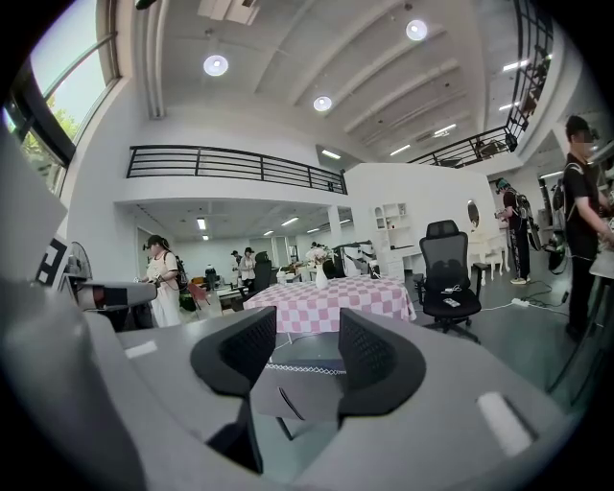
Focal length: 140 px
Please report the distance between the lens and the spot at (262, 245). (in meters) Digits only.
6.889
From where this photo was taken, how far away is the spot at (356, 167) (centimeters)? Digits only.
438.8
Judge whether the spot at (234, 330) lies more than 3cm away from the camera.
yep
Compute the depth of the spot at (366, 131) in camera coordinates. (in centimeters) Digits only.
501.2
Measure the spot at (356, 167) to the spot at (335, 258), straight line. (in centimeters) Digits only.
313.7
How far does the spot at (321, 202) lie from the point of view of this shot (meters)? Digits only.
4.081
